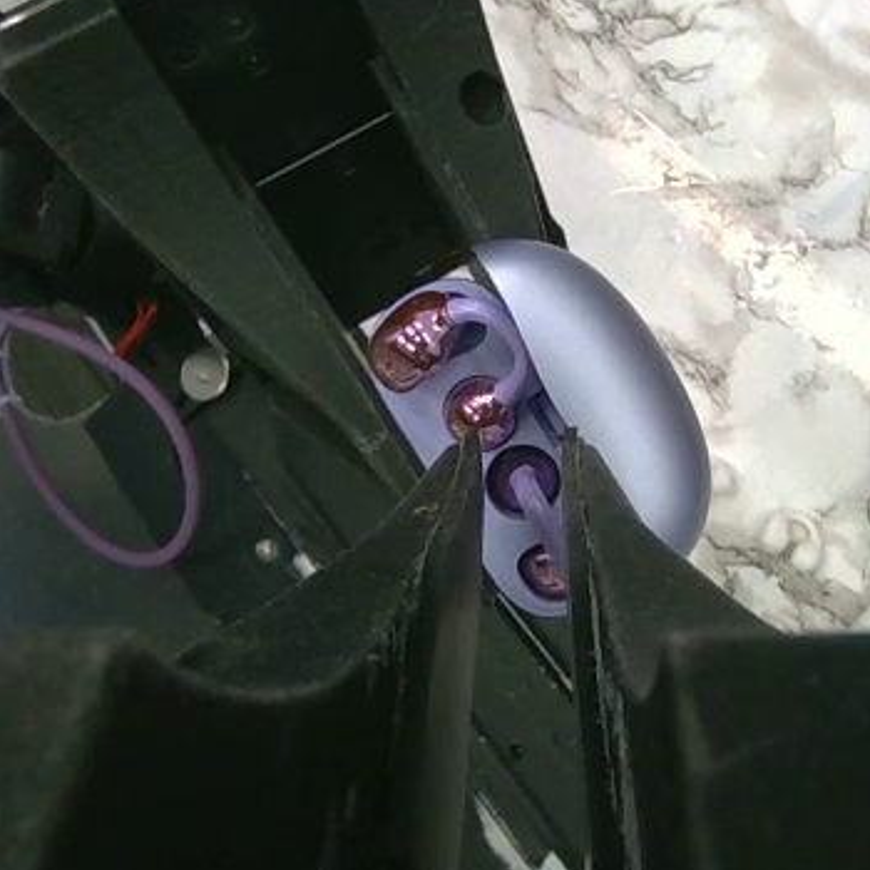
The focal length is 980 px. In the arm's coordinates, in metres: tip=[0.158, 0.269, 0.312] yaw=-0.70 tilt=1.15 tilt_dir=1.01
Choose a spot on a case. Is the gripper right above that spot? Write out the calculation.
Case: at (617, 369)
Going straight down, the gripper lands at: (553, 476)
Error right in the picture ≈ 0.014 m
Error up in the picture ≈ 0.014 m
Picture right, in the arm's axes = (cos(yaw), sin(yaw)) = (cos(-0.70), sin(-0.70)) = (0.765, -0.644)
Picture up, in the arm's axes = (-sin(yaw), cos(yaw)) = (0.644, 0.765)
Move = error right × picture right + error up × picture up = 0.014 × (0.765, -0.644) + 0.014 × (0.644, 0.765) = (0.020, 0.002) m
New position = tip + move = (0.158, 0.269) + (0.020, 0.002) = (0.178, 0.271) m
Distance to move = √(0.020² + 0.002²) = 0.02010 m
Lined up (within 0.02 m)? 0.02010 ≥ 0.02, so no
